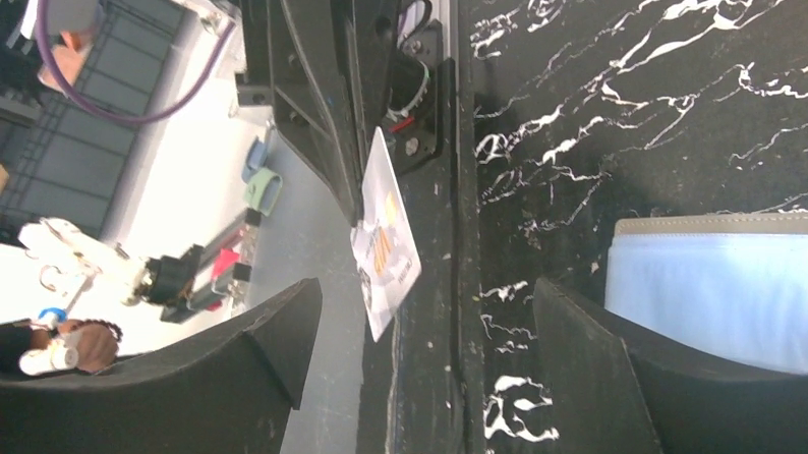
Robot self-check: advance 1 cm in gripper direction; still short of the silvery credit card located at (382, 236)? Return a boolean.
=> true
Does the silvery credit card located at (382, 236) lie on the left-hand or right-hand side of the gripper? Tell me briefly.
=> Relative to the gripper, the silvery credit card located at (382, 236) is on the left.
